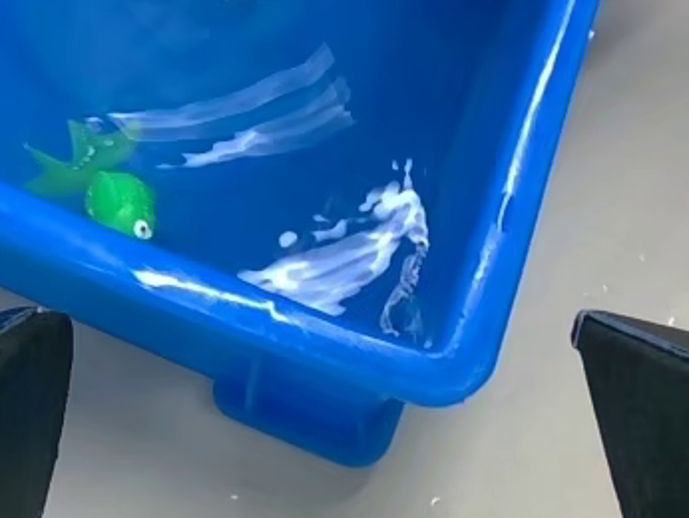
Distance, the spot at (158, 16) to the green fish located at (110, 188)?
Answer: About 6 centimetres.
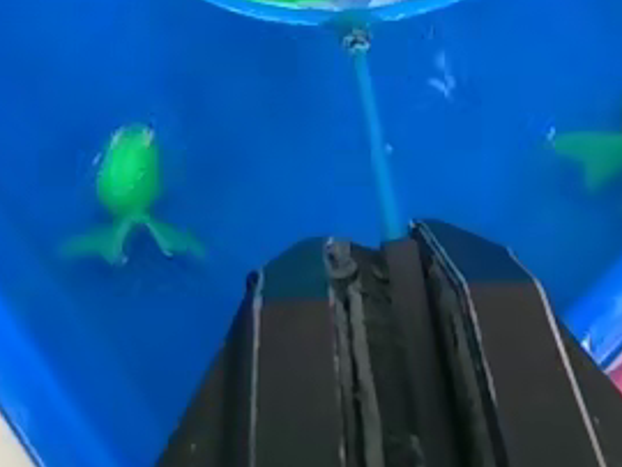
Distance, the spot at (90, 284) to the spot at (565, 362)?
Answer: About 16 centimetres.
